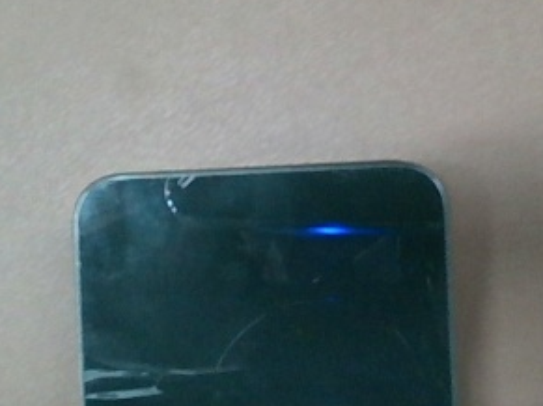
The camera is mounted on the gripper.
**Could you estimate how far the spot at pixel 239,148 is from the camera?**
around 16.1 cm

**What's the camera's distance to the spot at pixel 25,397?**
around 17.2 cm

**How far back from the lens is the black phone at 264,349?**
around 14.0 cm

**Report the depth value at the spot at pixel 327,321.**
around 13.8 cm

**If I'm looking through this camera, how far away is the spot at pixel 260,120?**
around 16.0 cm

